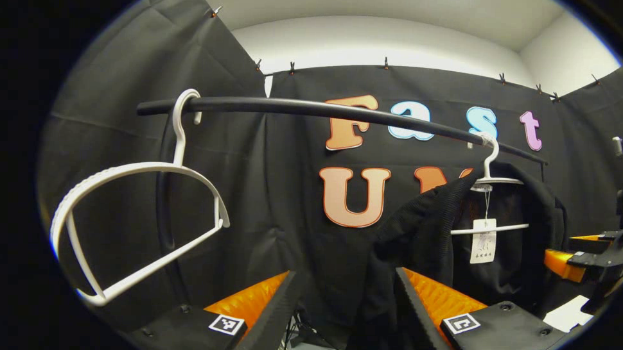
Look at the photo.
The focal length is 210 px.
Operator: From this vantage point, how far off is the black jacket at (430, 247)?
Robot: About 10.9 inches
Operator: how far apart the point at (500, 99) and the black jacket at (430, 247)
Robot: About 52.1 inches
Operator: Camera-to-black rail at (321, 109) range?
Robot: About 9.0 inches
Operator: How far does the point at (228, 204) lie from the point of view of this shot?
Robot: About 33.8 inches
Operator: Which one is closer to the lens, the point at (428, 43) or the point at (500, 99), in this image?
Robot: The point at (500, 99)
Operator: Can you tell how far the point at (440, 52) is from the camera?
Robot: About 40.7 inches
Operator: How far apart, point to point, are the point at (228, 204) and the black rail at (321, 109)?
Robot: About 30.4 inches
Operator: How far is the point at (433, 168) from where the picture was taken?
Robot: About 35.2 inches
